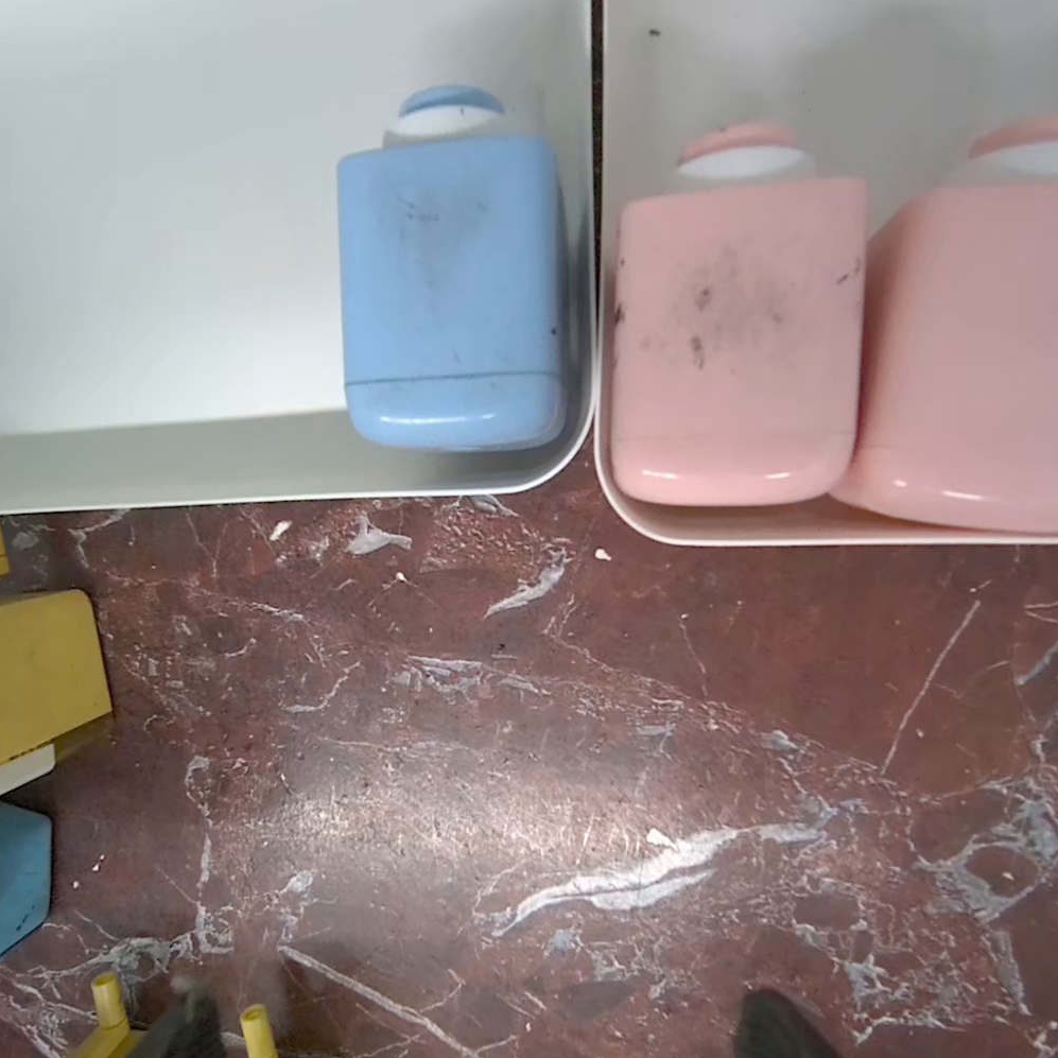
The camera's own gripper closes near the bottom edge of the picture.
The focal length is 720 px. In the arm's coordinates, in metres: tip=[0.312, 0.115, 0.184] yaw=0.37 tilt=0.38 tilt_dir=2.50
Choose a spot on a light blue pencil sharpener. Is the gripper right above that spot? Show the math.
Light blue pencil sharpener: at (445, 202)
Going straight down, the gripper lands at: (576, 697)
Error right in the picture ~ -0.027 m
Error up in the picture ~ 0.130 m
Picture right, in the arm's axes = (cos(yaw), sin(yaw)) = (cos(0.37), sin(0.37)) = (0.932, 0.362)
Picture up, in the arm's axes = (-sin(yaw), cos(yaw)) = (-0.362, 0.932)
Move = error right * picture right + error up * picture up = -0.027 * (0.932, 0.362) + 0.130 * (-0.362, 0.932) = (-0.072, 0.111) m
New position = tip + move = (0.312, 0.115) + (-0.072, 0.111) = (0.240, 0.226) m
Distance to move = sqrt((-0.072)**2 + 0.111**2) = 0.132 m
Lined up (within 0.02 m)? 0.132 >= 0.02, so no
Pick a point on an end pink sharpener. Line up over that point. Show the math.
End pink sharpener: at (742, 255)
Going straight down, the gripper lands at: (576, 697)
Error right in the picture ~ 0.039 m
Error up in the picture ~ 0.115 m
Picture right, in the arm's axes = (cos(yaw), sin(yaw)) = (cos(0.37), sin(0.37)) = (0.932, 0.362)
Picture up, in the arm's axes = (-sin(yaw), cos(yaw)) = (-0.362, 0.932)
Move = error right * picture right + error up * picture up = 0.039 * (0.932, 0.362) + 0.115 * (-0.362, 0.932) = (-0.005, 0.121) m
New position = tip + move = (0.312, 0.115) + (-0.005, 0.121) = (0.307, 0.236) m
Distance to move = sqrt((-0.005)**2 + 0.121**2) = 0.121 m
Lined up to begin with (within 0.02 m)? 0.121 >= 0.02, so no
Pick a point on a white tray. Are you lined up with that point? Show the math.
White tray: at (70, 158)
Going straight down, the gripper lands at: (576, 697)
Error right in the picture ~ -0.190 m
Error up in the picture ~ 0.183 m
Picture right, in the arm's axes = (cos(yaw), sin(yaw)) = (cos(0.37), sin(0.37)) = (0.932, 0.362)
Picture up, in the arm's axes = (-sin(yaw), cos(yaw)) = (-0.362, 0.932)
Move = error right * picture right + error up * picture up = -0.190 * (0.932, 0.362) + 0.183 * (-0.362, 0.932) = (-0.243, 0.102) m
New position = tip + move = (0.312, 0.115) + (-0.243, 0.102) = (0.069, 0.217) m
Distance to move = sqrt((-0.243)**2 + 0.102**2) = 0.264 m
Lined up (within 0.02 m)? 0.264 >= 0.02, so no
